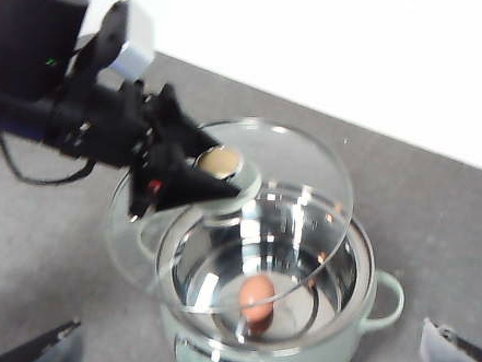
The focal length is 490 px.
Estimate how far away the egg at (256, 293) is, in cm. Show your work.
Physical size ≈ 5.5 cm
Edge pixels: (256, 275), (256, 322)
Size in pixels = 322 - 275 = 47 px
Distance from the camera = focal length × physical size / size in pixels = 490 × 5.5 / 47 = 57.3 cm
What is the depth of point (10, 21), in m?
0.315
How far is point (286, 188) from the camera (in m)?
0.589
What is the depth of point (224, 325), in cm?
61.1
